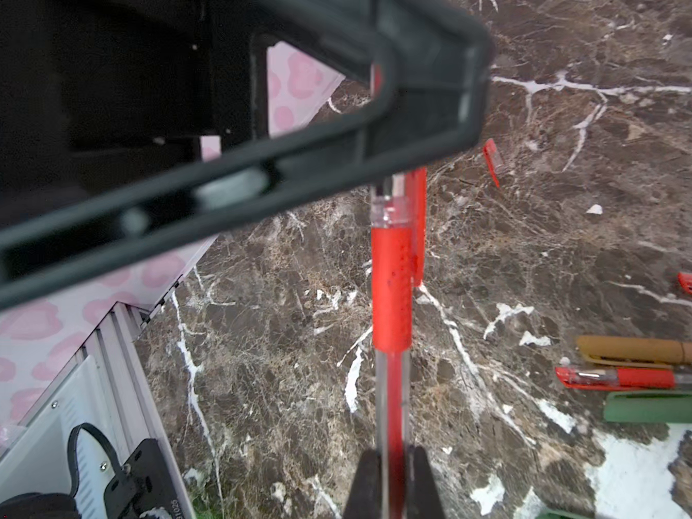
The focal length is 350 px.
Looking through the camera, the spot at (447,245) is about 31.2 cm away.
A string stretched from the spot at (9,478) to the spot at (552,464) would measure 65.6 cm.
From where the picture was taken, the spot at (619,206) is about 24.6 cm away.
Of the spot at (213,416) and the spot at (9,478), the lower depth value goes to the spot at (213,416).
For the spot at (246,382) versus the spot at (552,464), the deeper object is the spot at (246,382).
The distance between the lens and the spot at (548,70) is 32.1 cm.
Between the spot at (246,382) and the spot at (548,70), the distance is 42.8 cm.
